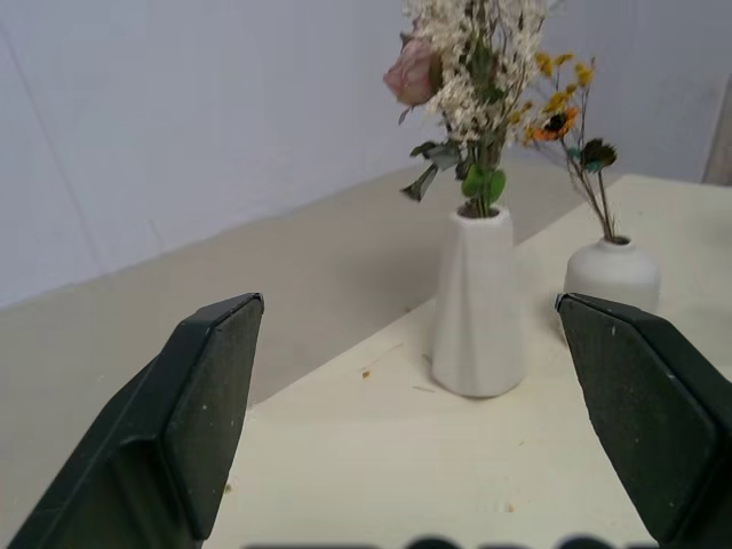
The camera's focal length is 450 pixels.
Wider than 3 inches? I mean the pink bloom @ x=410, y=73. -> no
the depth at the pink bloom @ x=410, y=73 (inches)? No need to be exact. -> 12
